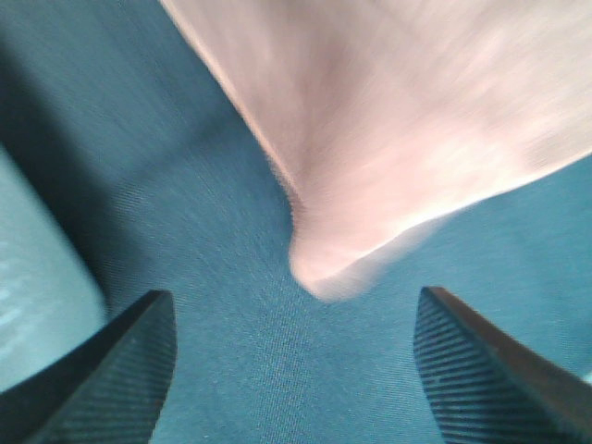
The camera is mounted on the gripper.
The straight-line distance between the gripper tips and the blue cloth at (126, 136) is 204 mm.
